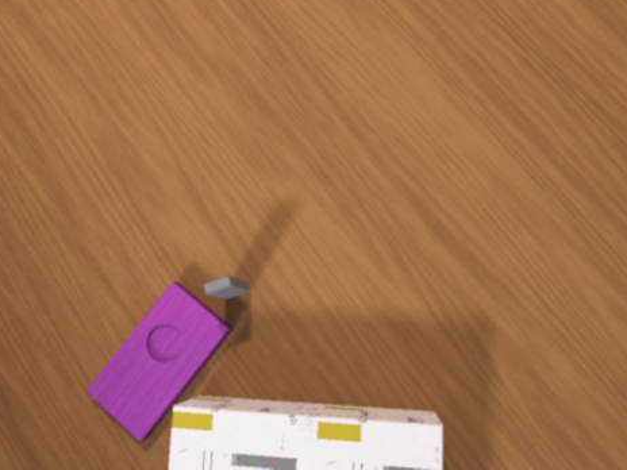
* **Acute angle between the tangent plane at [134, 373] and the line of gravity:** 90°
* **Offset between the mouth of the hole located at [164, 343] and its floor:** 3 millimeters
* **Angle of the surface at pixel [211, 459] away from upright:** 90°
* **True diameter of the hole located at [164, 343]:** 24 millimeters
